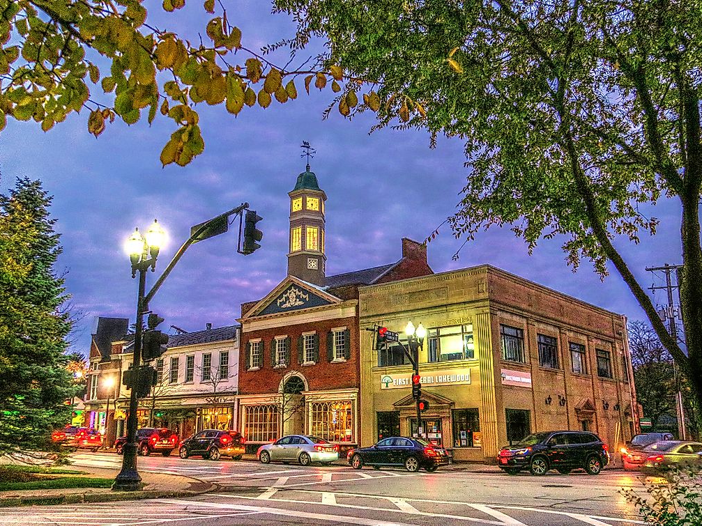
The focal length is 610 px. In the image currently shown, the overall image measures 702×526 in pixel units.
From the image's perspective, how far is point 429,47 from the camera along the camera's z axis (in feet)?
26.7

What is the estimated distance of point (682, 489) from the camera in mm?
6655

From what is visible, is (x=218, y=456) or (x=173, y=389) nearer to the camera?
(x=218, y=456)

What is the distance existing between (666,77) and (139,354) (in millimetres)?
12671

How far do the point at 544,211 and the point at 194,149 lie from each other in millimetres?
7106

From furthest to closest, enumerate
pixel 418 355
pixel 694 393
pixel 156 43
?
pixel 418 355, pixel 694 393, pixel 156 43

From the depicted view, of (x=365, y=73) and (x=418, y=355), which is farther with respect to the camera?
(x=418, y=355)

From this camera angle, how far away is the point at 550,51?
26.8 ft

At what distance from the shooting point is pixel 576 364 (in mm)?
37595

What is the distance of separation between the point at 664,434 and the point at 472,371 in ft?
28.7

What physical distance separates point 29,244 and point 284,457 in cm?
1651

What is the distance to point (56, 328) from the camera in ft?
58.7

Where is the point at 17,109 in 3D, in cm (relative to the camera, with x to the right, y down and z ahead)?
(-200, -92, 358)

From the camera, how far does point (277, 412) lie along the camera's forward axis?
39733 millimetres

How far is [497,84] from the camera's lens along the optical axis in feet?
27.5

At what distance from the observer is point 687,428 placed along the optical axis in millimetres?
57098

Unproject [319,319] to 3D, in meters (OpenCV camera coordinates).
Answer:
(-2.01, 3.59, 38.67)

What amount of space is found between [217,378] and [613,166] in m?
38.6

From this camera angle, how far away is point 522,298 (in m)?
34.3

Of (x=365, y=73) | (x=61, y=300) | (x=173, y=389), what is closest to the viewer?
(x=365, y=73)

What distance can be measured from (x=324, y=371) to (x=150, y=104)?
3509 cm

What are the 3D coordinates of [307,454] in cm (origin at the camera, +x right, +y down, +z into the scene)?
(-206, 908, 2884)

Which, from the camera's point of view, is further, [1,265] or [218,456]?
[218,456]
